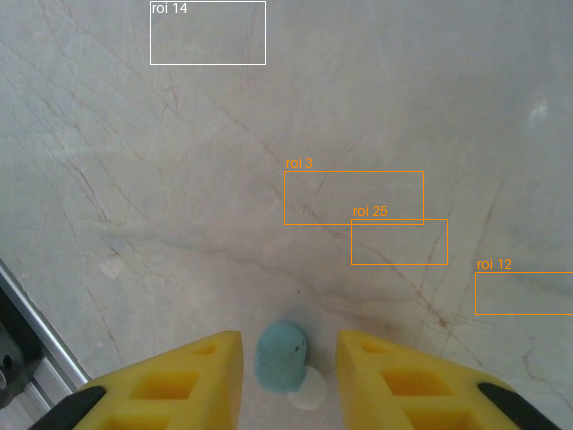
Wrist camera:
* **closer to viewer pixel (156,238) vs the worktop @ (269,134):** The worktop @ (269,134).
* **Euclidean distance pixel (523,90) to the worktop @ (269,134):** 6.0 centimetres.
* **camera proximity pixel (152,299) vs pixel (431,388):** Pixel (431,388).
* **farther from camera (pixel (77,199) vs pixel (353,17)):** Pixel (77,199).
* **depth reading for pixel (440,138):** 8.0 centimetres.
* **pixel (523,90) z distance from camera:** 7.2 centimetres.
